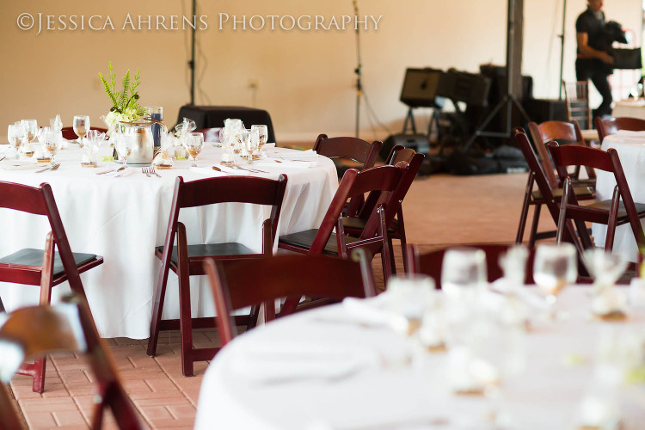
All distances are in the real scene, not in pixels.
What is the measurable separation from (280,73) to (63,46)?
295 centimetres

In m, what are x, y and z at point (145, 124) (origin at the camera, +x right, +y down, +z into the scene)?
(-0.83, -0.43, 3.78)

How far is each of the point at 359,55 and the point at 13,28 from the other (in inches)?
186

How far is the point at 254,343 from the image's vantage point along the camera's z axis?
1.50 metres

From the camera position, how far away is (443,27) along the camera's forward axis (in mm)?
11984

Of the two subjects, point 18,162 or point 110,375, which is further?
point 18,162

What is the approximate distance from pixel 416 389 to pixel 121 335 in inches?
92.8

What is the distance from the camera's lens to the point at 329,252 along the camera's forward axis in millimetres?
3627

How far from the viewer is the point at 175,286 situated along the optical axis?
11.7ft

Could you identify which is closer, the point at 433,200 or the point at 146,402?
the point at 146,402

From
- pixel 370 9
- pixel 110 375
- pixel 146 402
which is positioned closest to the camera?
pixel 110 375

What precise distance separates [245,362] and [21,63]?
32.3 ft

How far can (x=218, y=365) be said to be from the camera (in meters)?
1.42

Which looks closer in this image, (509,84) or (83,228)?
(83,228)

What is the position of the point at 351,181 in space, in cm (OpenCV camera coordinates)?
(12, -14, 326)

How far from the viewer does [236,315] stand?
12.1ft

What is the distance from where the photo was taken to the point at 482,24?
12.1 meters

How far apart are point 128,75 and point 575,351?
2.93 meters

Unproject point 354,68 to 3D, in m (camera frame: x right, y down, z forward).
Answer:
(0.47, -2.14, 11.70)

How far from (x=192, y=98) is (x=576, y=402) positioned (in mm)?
9948

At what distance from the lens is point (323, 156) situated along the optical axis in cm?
425

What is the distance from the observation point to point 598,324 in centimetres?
164

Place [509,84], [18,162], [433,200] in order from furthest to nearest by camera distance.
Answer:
[509,84]
[433,200]
[18,162]
